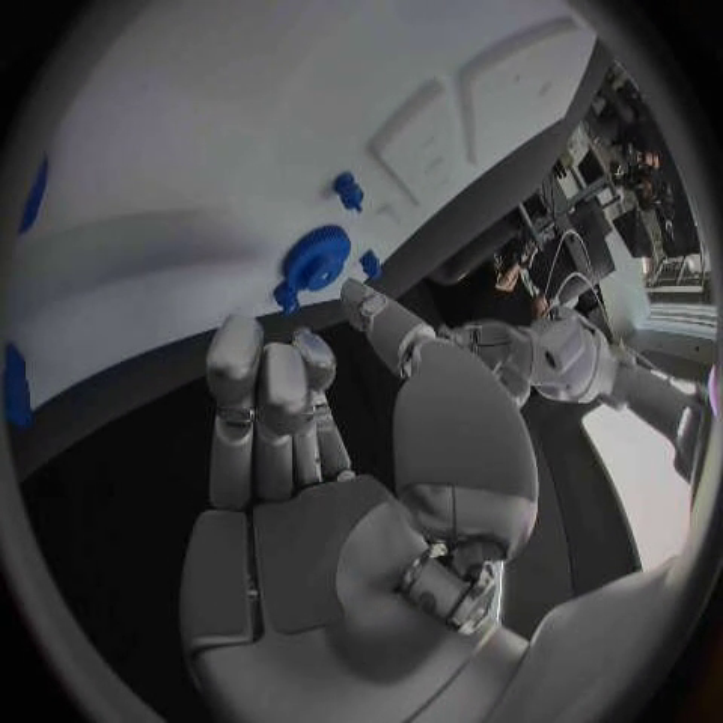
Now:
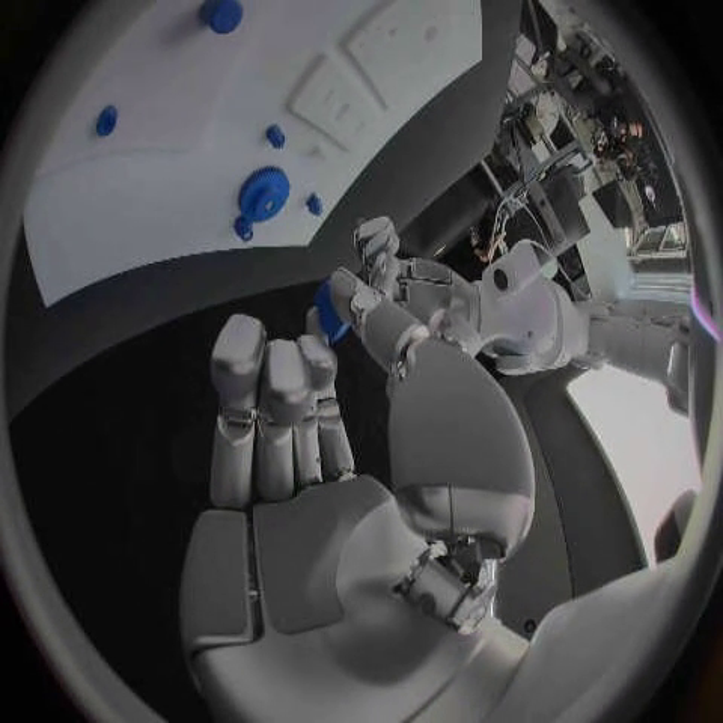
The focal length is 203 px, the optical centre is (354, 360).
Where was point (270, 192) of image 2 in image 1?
[327, 261]
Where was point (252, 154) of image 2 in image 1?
[310, 210]
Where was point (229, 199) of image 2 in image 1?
[272, 265]
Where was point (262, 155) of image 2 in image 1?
[322, 212]
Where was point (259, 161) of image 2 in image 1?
[317, 220]
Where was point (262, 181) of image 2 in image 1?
[319, 246]
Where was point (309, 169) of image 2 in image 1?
[373, 226]
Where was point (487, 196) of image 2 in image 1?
[514, 227]
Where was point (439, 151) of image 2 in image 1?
[493, 197]
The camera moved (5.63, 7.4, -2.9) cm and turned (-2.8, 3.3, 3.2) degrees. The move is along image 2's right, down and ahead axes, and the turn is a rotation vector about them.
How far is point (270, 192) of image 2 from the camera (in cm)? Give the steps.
In image 1: (327, 261)
Lens distortion: too large to triangulate
Depth by eye ≈ 17.2 cm
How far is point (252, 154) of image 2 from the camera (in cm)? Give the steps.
In image 1: (310, 210)
Lens distortion: too large to triangulate
Depth by eye ≈ 13.6 cm
